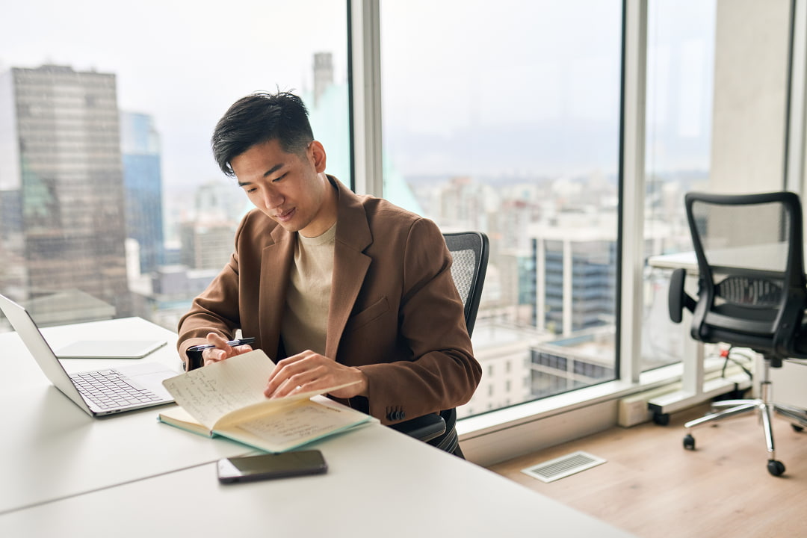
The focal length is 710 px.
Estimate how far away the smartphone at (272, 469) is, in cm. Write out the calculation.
Opposite edges: (216, 472), (325, 460)
Physical size across the view ~ 15.0 cm
Size in the image = sqrt((325 - 216)**2 + (472 - 460)**2) = 110 px
Depth = focal length * physical size / size in the image = 710 * 15.0 / 110 = 96.8 cm
